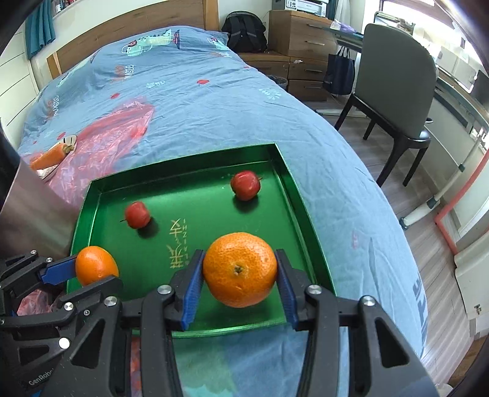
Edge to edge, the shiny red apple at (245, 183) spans 33 millimetres.
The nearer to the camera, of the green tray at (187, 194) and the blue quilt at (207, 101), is the green tray.
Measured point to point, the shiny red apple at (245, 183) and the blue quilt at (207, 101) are 304 millimetres apart.
